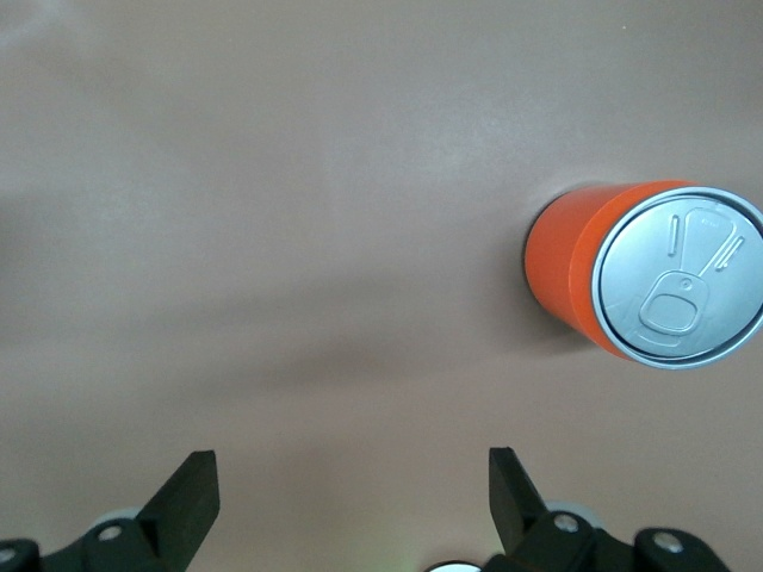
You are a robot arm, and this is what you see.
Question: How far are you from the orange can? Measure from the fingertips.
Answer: 36.0 centimetres

